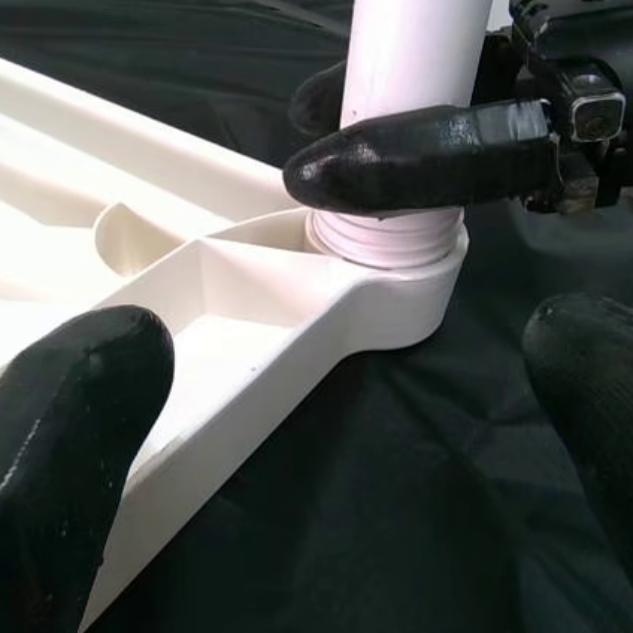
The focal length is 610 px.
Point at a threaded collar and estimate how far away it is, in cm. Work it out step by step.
Location: (384, 235)
Edge pixels: (308, 239), (459, 239)
Apparent span = 459 - 308 = 151 px
Real span ~ 4.5 cm
Distance = focal length * real span / apparent span = 610 * 4.5 / 151 = 18.2 cm
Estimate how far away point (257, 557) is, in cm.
13.7
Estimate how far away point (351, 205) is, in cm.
15.3
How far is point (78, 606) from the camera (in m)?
0.071
